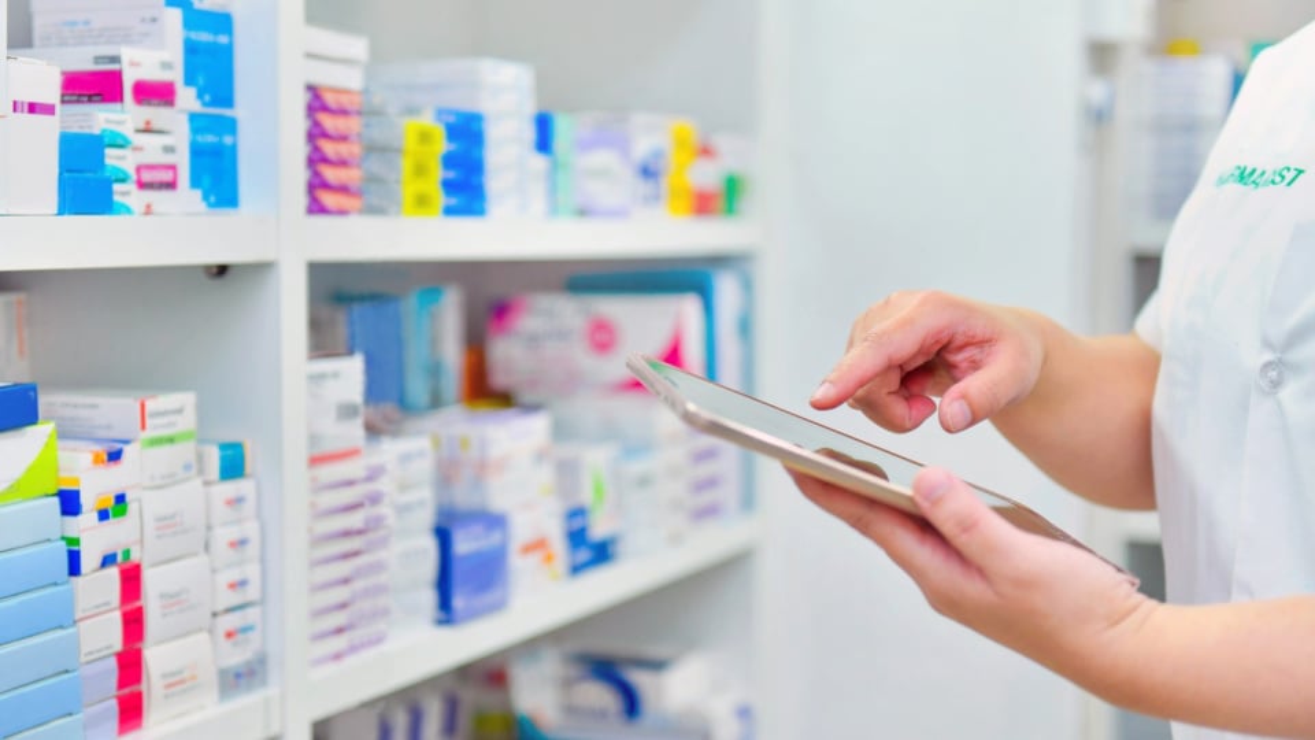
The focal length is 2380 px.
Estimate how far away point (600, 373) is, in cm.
166.0
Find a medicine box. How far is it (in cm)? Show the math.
Location: (589, 340)
Edge pixels: (488, 351), (704, 329)
Span in pixels = sqrt((704 - 488)**2 + (351 - 329)**2) = 217 px
Real span ~ 15.2 cm
Distance from the camera = focal length * real span / span in pixels = 2380 * 15.2 / 217 = 166.7 cm
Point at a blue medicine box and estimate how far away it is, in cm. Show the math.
Location: (471, 565)
Edge pixels: (467, 621), (477, 513)
Span in pixels = sqrt((477 - 467)**2 + (621 - 513)**2) = 108 px
Real span ~ 6.5 cm
Distance from the camera = focal length * real span / span in pixels = 2380 * 6.5 / 108 = 143.2 cm
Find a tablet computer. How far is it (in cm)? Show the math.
Location: (808, 446)
Edge pixels: (628, 363), (1125, 573)
Span in pixels = sqrt((1125 - 628)**2 + (573 - 363)**2) = 540 px
Real span ~ 23.4 cm
Distance from the camera = focal length * real span / span in pixels = 2380 * 23.4 / 540 = 103.1 cm
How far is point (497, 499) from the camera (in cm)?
146.9
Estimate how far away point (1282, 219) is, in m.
1.140
